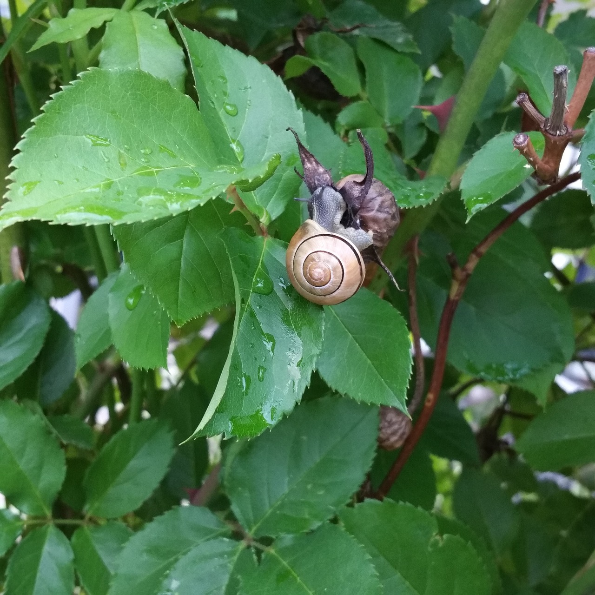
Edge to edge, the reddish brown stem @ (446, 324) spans 4 millimeters.
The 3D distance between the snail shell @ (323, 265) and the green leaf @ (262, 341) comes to 23 millimeters.
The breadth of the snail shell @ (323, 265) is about 21 millimeters.
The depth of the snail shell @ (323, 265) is 184 millimeters.
